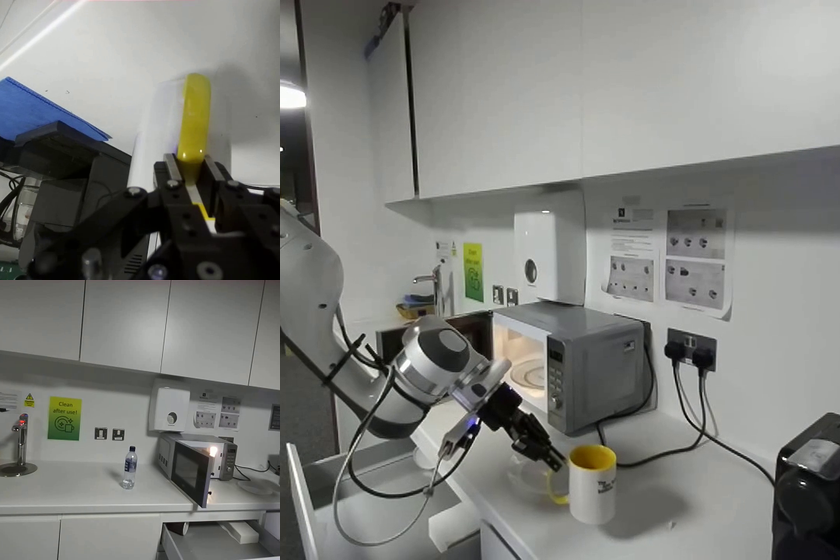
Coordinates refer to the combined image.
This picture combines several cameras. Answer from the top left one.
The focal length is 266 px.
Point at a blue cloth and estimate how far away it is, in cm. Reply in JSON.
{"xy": [26, 107], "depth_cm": 41.8}
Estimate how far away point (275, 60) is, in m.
0.239
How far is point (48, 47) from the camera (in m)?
0.279
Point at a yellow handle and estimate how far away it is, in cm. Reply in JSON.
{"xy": [195, 116], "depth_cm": 16.0}
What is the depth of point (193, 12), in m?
0.208
